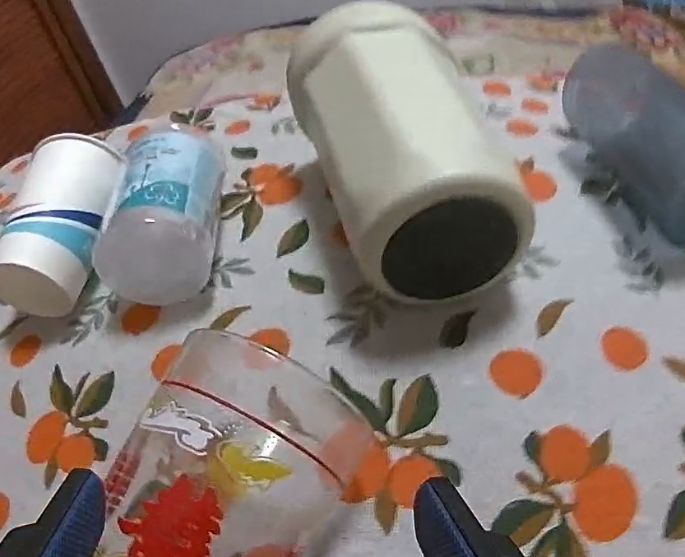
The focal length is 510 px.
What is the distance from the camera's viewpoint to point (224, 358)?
4.86 inches

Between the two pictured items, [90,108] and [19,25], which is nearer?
[19,25]

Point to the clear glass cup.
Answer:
[208, 524]

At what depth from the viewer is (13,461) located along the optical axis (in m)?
0.18

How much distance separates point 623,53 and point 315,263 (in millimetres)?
203

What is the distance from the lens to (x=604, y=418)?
162 mm

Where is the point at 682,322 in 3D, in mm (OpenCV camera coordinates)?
(149, 13, 183)

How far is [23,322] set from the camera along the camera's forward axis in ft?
0.80

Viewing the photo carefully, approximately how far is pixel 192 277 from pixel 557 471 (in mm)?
170

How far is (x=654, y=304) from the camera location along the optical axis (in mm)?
192

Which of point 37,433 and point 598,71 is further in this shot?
point 598,71

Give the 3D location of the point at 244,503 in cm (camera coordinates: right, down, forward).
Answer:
(-2.2, 5.2, 10.7)

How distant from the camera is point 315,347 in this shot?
0.667 ft

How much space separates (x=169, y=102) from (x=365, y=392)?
1022mm

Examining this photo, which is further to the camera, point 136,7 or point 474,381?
point 136,7

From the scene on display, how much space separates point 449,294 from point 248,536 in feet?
0.41

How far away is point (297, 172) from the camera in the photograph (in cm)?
29.1

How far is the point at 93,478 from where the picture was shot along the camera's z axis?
95mm
